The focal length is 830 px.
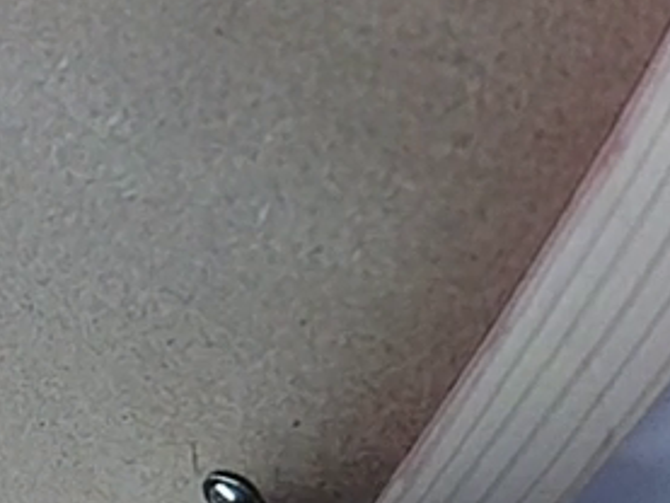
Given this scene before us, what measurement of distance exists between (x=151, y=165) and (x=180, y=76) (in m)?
0.012

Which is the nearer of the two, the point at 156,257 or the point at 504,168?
the point at 504,168

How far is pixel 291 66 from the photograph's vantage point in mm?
80

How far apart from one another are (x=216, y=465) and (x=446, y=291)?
44mm

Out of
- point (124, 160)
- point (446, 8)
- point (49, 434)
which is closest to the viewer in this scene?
point (446, 8)

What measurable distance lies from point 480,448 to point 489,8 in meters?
0.040

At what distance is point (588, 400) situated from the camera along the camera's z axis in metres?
0.067

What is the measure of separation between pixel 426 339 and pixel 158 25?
1.72 inches

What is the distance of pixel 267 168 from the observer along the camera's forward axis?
0.085 meters

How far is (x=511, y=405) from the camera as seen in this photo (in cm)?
7.0

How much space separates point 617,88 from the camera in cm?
7.0

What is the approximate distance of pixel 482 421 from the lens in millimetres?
71

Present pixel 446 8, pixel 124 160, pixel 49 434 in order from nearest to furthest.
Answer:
pixel 446 8, pixel 124 160, pixel 49 434

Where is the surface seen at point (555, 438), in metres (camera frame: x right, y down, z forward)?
(0.019, 0.017, 0.069)

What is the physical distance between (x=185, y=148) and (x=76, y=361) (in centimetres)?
3.9

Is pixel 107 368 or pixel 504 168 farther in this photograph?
pixel 107 368

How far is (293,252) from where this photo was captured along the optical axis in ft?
0.290

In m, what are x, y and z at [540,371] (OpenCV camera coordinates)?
(0.017, 0.010, 0.067)

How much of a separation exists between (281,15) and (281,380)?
42mm

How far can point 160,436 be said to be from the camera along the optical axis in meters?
0.109

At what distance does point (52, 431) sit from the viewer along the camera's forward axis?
0.119 metres

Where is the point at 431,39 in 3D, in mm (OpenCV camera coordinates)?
(9, -19, 74)
